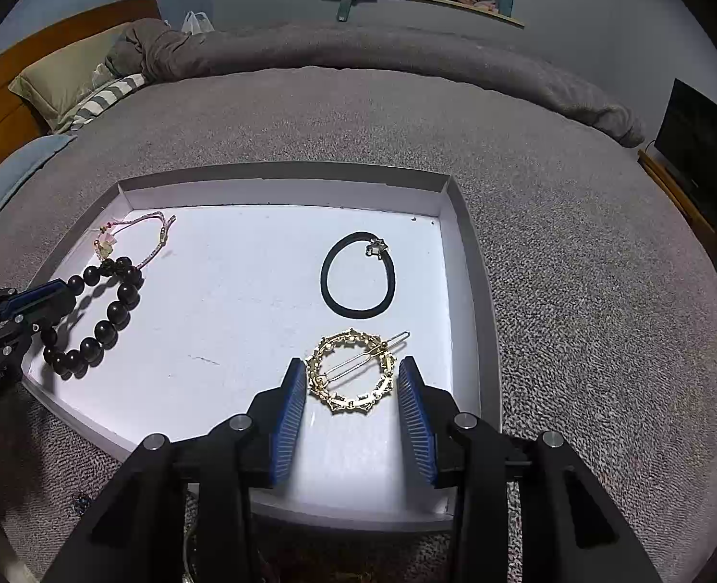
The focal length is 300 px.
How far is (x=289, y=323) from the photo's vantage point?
147 mm

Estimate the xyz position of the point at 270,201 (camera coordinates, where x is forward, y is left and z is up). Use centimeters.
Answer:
(20.6, 6.5, 6.7)

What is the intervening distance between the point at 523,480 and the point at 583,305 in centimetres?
14.6

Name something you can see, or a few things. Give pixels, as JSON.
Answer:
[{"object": "gold ring-shaped hair clip", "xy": [350, 372]}]

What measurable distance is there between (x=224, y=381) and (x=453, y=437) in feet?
0.34

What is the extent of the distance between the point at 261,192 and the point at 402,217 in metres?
0.10

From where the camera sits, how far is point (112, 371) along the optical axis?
0.12m

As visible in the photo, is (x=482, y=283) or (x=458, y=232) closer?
(x=482, y=283)

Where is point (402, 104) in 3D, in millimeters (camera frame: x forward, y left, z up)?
(386, -70, 287)

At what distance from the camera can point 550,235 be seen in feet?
0.67

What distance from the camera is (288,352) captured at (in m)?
0.14

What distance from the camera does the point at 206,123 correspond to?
13.82 inches

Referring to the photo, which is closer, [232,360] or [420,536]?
[420,536]

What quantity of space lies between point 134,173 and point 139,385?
298mm

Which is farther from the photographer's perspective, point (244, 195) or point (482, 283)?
point (244, 195)

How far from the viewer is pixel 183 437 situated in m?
0.11

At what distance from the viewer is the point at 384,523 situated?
0.282 feet

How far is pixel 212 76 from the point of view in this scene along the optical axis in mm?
589
